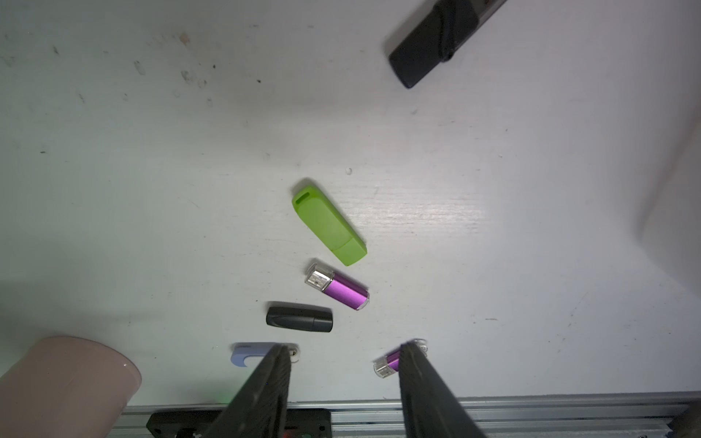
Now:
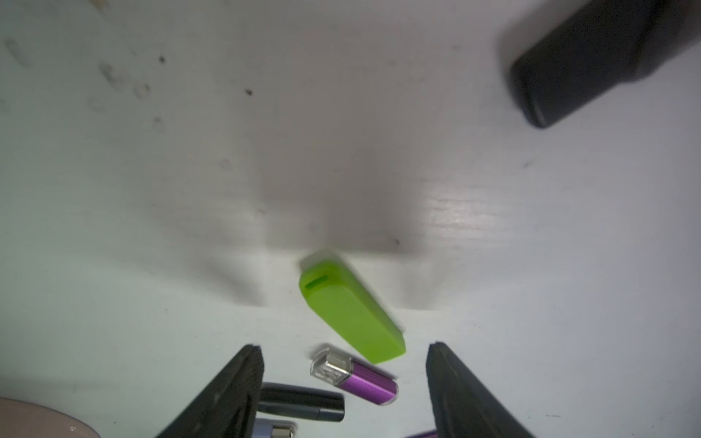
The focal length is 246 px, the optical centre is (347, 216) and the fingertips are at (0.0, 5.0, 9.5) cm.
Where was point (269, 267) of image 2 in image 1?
[272, 195]
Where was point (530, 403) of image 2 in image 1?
[470, 307]
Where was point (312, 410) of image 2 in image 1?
[308, 321]
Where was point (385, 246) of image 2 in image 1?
[342, 174]
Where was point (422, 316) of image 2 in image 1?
[375, 226]
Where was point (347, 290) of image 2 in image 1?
[323, 204]
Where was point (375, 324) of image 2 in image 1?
[345, 232]
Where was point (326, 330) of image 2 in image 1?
[313, 243]
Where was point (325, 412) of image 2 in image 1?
[318, 322]
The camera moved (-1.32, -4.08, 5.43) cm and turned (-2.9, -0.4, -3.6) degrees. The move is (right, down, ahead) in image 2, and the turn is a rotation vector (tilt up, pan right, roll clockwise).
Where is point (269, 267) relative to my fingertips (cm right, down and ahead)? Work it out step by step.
In image 1: (272, 195)
Lens distortion: small
Corrected for the turn = (272, 195) rotated by (2.9, 0.4, 3.6) degrees = (275, 178)
Shift in y = 178 - 267 = -89 px
Pixels from centre = 178 - 216 = -38 px
Depth = (focal length · move down - pixels from centre · move ahead) / shift = (246 · (-4.08) - (-38) · 5.43) / (-89) = (-1003.68 - (-206.34)) / (-89) = -797.34 / (-89) = 9.0 cm
Right of the camera ≈ -2.8 cm
Down from the camera ≈ 1.7 cm
Offset = (right, down, depth) - fingertips = (-2.8, 1.7, 9.0) - (0.0, 5.0, 9.5) = (-2.8, -3.3, -0.5) cm
Is that point where the fingertips would close? no
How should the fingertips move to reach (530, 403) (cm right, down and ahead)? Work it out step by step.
In image 1: (470, 307)
Lens distortion: small
Corrected for the turn = (470, 307) rotated by (2.9, 0.4, 3.6) degrees = (464, 301)
Shift in y = 301 - 403 = -102 px
Pixels from centre = 301 - 216 = 85 px
Depth = (focal length · move down - pixels from centre · move ahead) / shift = (246 · (-4.08) - 85 · 5.43) / (-102) = (-1003.68 - 461.55) / (-102) = -1465.23 / (-102) = 14.4 cm
Right of the camera ≈ 10.8 cm
Down from the camera ≈ 10.3 cm
Offset = (right, down, depth) - fingertips = (10.8, 10.3, 14.4) - (0.0, 5.0, 9.5) = (10.8, 5.3, 4.9) cm
Is that point where the fingertips would close? no
